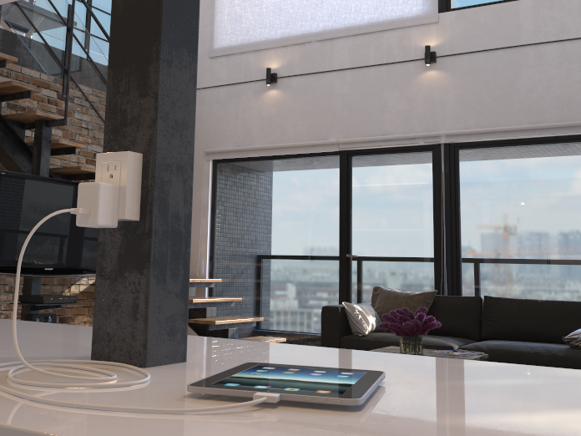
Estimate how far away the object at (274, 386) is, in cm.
86.4
